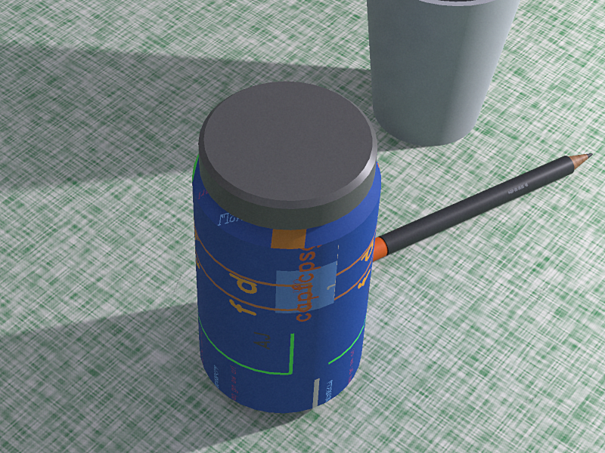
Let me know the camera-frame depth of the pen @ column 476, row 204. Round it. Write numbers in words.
sixty-one centimetres
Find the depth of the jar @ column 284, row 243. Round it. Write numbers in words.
forty-six centimetres
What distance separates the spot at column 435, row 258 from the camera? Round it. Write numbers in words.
sixty centimetres
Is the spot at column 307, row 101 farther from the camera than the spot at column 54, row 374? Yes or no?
no
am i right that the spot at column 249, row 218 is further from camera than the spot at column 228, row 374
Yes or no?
no
